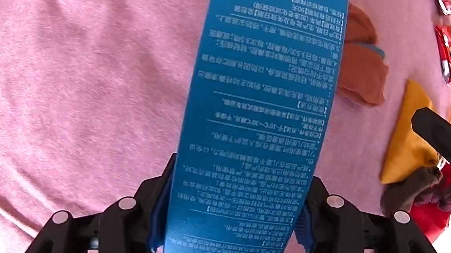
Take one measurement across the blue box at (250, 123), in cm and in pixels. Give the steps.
Actual size ≈ 4.3 cm
Opposite edges: (185, 109), (323, 140)
Apparent size = √((323 - 185)² + (140 - 109)²) = 141 px
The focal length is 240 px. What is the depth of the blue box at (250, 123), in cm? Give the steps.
Distance from the camera = focal length · actual size / apparent size = 240 · 4.3 / 141 = 7.3 cm
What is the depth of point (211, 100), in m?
0.068
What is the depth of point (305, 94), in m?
0.068
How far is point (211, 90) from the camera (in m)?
0.068
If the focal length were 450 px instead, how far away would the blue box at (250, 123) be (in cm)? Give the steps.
Distance from the camera = focal length · actual size / apparent size = 450 · 4.3 / 141 = 13.7 cm
